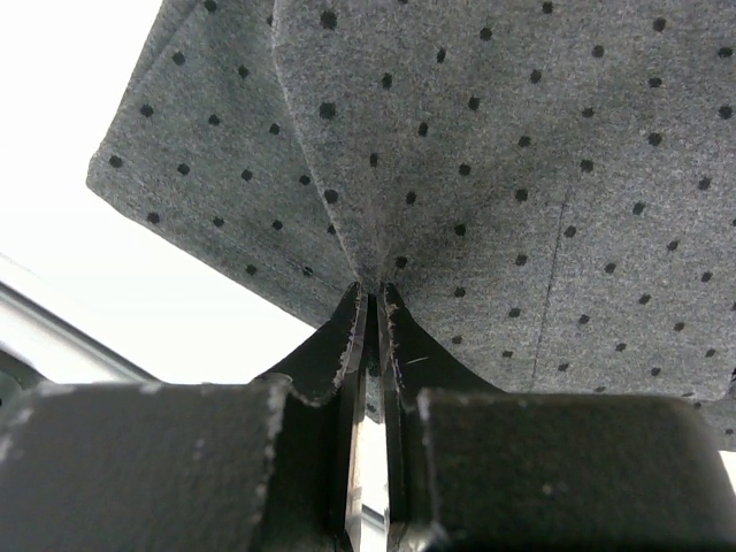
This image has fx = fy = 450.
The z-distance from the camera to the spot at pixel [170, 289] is 22 cm.
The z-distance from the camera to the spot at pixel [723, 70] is 16 cm.
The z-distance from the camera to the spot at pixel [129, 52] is 20 cm.
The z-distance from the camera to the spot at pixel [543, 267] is 18 cm.
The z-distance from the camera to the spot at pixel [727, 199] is 17 cm.
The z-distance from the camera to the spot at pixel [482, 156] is 17 cm.
